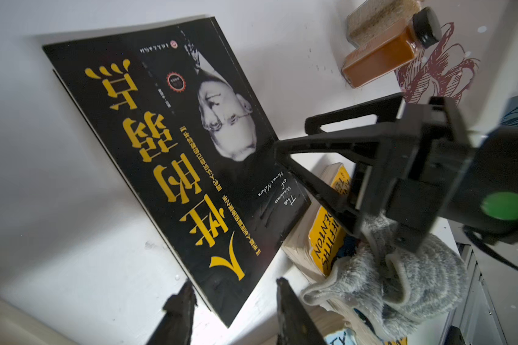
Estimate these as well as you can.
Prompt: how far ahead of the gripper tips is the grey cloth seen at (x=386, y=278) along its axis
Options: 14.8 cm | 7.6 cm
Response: 7.6 cm

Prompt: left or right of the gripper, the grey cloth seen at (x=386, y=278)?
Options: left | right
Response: right

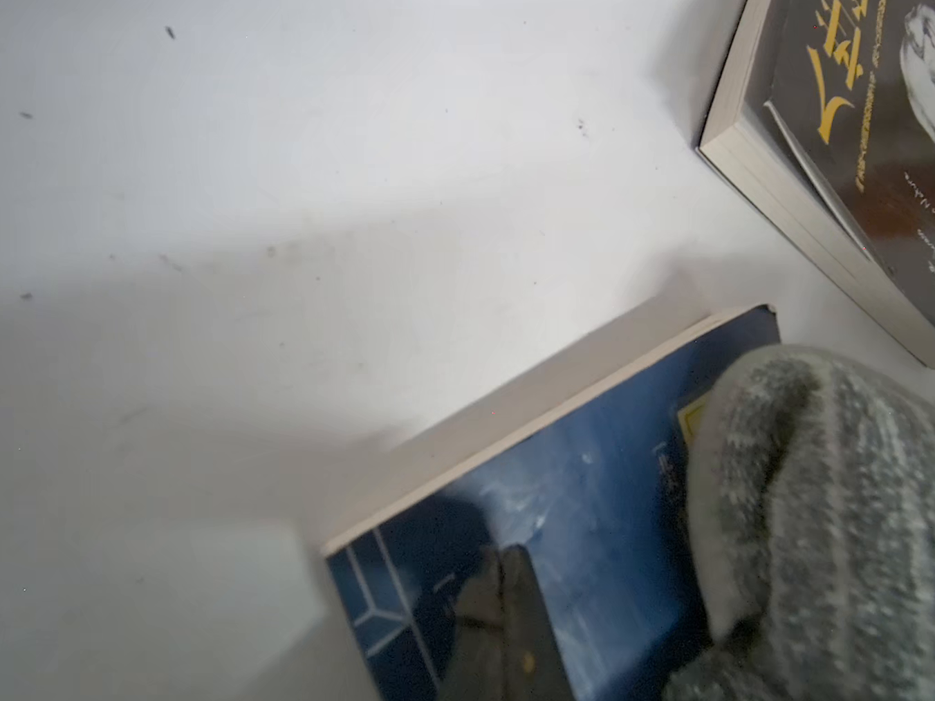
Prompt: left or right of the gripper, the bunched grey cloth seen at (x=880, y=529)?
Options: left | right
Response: right

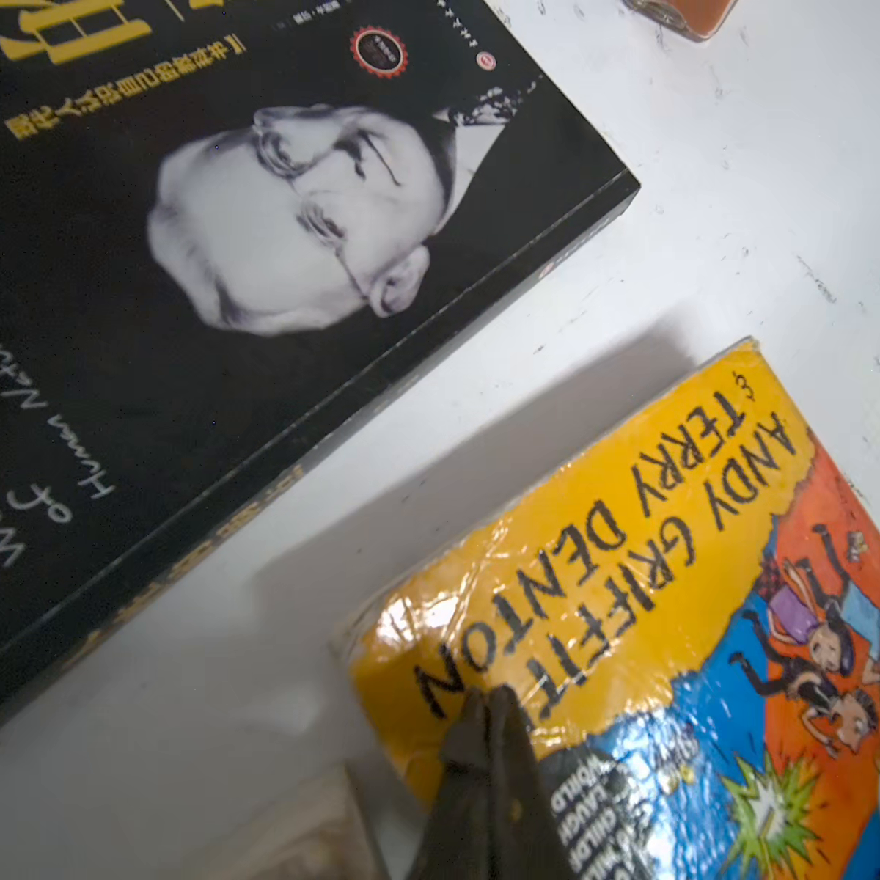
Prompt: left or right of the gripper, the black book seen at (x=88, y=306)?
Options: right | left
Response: left

